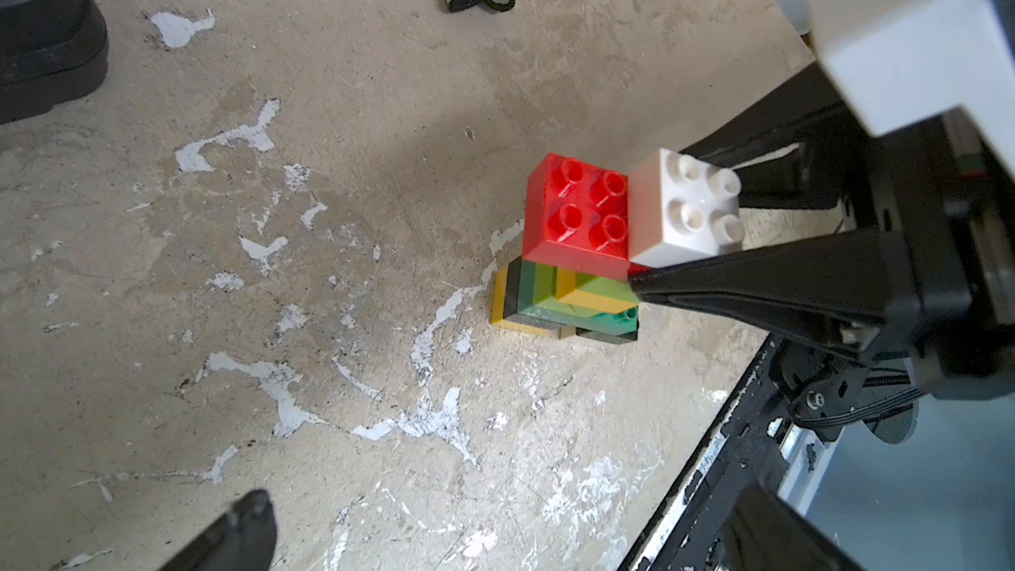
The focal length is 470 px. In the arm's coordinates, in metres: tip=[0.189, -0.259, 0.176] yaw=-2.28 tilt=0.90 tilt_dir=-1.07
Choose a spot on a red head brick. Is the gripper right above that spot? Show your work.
Red head brick: at (577, 214)
Spot straight below the gripper: (380, 469)
Offset right in the image ≈ 0.034 m
Offset up in the image ≈ 0.080 m
Image right, in the arm's axes = (cos(yaw), sin(yaw)) = (cos(-2.28), sin(-2.28)) = (-0.651, -0.759)
Image up, in the arm's axes = (-sin(yaw), cos(yaw)) = (0.759, -0.651)
Move = offset right · image right + offset up · image up = 0.034 · (-0.651, -0.759) + 0.080 · (0.759, -0.651) = (0.039, -0.078) m
New position = tip + move = (0.189, -0.259) + (0.039, -0.078) = (0.228, -0.337) m
Length of the move = √(0.039² + (-0.078)²) = 0.087 m
Lined up (within 0.02 m)? 0.087 ≥ 0.02, so no
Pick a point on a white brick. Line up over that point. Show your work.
White brick: at (682, 211)
Spot straight below the gripper: (380, 469)
Offset right in the image ≈ 0.059 m
Offset up in the image ≈ 0.076 m
Image right, in the arm's axes = (cos(yaw), sin(yaw)) = (cos(-2.28), sin(-2.28)) = (-0.651, -0.759)
Image up, in the arm's axes = (-sin(yaw), cos(yaw)) = (0.759, -0.651)
Move = offset right · image right + offset up · image up = 0.059 · (-0.651, -0.759) + 0.076 · (0.759, -0.651) = (0.019, -0.094) m
New position = tip + move = (0.189, -0.259) + (0.019, -0.094) = (0.208, -0.353) m
Length of the move = √(0.019² + (-0.094)²) = 0.096 m
Lined up before the move (within 0.02 m)? 0.096 ≥ 0.02, so no
